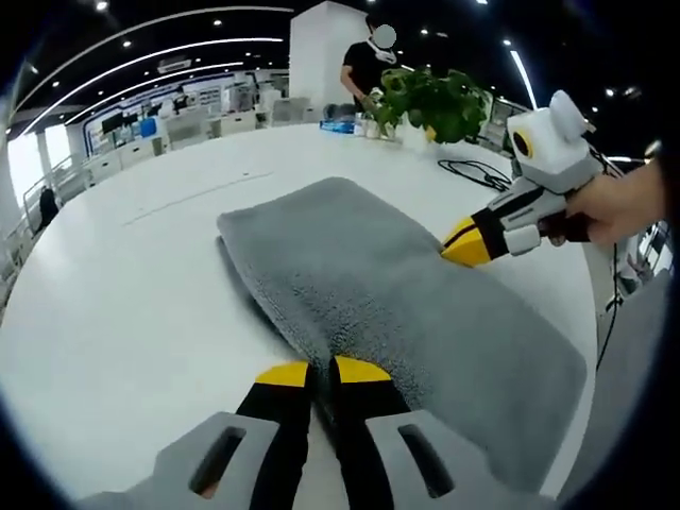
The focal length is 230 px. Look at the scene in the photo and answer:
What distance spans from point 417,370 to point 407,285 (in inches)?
2.50

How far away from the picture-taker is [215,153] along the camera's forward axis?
51.7 cm

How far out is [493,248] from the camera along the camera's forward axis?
0.153 meters

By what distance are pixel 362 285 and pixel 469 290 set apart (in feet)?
0.294

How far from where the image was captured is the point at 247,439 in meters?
0.046

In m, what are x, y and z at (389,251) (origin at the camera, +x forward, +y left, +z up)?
(0.181, -0.047, 0.006)

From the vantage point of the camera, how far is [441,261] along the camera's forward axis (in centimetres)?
18.1

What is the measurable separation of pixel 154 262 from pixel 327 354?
0.658 ft

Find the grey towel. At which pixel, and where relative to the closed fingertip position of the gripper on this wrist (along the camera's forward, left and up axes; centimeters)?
[393, 308], offset (1.5, -4.2, 1.8)

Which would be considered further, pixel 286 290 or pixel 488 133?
pixel 488 133

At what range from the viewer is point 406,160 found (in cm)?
49.4

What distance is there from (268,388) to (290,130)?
89.8 centimetres

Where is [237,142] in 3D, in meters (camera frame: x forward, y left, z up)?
(0.608, 0.303, 0.369)

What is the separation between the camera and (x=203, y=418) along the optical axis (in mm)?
89

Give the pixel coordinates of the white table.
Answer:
[128,287]

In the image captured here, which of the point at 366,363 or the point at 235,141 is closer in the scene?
the point at 366,363

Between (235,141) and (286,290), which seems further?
(235,141)

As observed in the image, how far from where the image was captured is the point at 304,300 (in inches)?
5.48

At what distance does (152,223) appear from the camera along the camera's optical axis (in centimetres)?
23.9
